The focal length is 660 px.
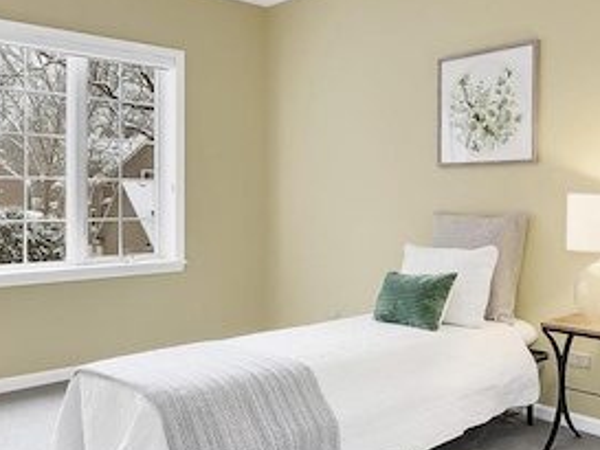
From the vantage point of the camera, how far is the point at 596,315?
315cm

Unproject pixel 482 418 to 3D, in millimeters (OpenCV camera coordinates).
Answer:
(881, 924, 3199)

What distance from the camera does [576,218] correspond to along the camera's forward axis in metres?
3.04

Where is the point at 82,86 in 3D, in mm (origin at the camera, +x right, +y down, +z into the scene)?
(-1507, -972, 4652)

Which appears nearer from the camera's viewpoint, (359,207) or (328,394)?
(328,394)

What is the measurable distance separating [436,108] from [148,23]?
2225mm

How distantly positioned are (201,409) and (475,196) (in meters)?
2.34

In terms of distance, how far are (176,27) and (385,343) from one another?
3.14m

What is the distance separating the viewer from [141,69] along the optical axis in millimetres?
4974

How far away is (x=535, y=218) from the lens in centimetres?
373

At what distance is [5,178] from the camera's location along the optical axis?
4.39 meters

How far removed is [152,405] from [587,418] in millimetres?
2394

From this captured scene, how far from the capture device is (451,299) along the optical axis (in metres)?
3.53

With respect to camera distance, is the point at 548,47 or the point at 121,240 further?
the point at 121,240

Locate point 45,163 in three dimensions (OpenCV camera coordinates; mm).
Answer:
(-1714, -425, 4548)

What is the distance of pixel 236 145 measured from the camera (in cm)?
541

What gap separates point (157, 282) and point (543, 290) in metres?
2.76

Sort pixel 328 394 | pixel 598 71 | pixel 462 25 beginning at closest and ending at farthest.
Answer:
pixel 328 394 < pixel 598 71 < pixel 462 25

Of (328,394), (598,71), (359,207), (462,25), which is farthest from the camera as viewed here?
(359,207)

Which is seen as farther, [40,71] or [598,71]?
[40,71]

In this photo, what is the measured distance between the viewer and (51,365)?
452 cm

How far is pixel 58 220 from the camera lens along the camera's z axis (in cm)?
463

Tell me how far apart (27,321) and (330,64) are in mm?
2771
